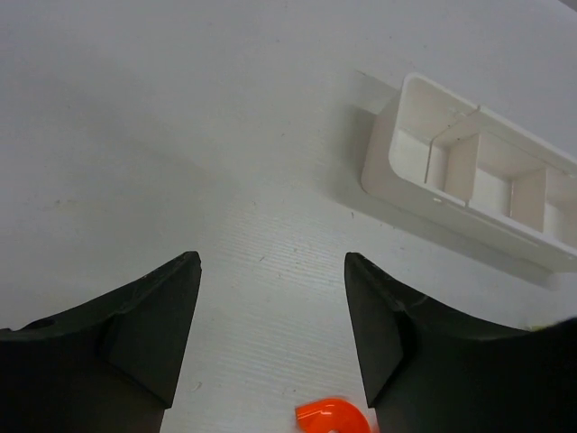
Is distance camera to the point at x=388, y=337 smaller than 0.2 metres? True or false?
True.
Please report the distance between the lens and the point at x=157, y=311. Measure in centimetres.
In camera coordinates, the point at x=157, y=311 has a depth of 10.0 centimetres.
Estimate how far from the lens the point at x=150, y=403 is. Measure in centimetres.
The range from the camera to the point at x=150, y=403 is 9.5 centimetres.
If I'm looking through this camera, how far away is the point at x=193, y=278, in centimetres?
Seen from the camera, the point at x=193, y=278 lies at a depth of 14.0 centimetres.
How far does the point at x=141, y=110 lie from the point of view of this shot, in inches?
From the lens, the point at x=141, y=110 is about 10.7 inches away.
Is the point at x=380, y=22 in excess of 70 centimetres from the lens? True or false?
False.
